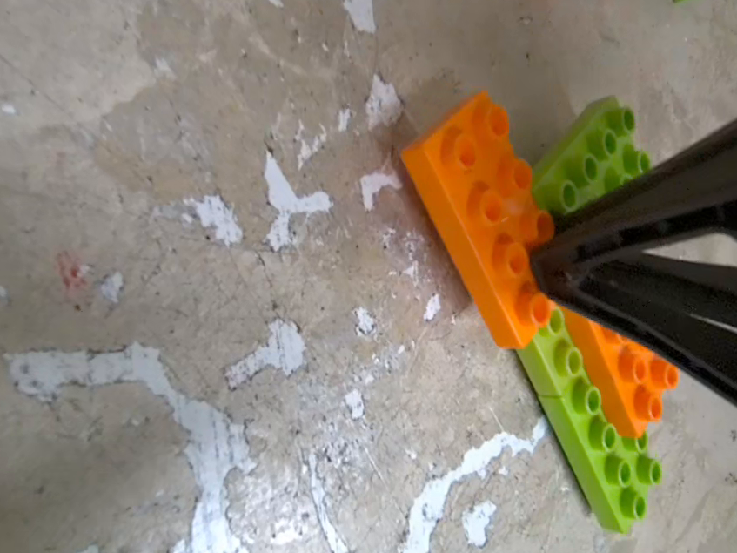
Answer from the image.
Operator: Quick one: depth of the orange brick at pixel (473,178)? (in mm) Tell me briefly.
Robot: The distance from the camera to the orange brick at pixel (473,178) is 164 mm.
Operator: What's your best estimate of how long the orange brick at pixel (473,178) is? (in mm) Tell me briefly.
Robot: Judging from the image, the orange brick at pixel (473,178) is about 62 mm long.
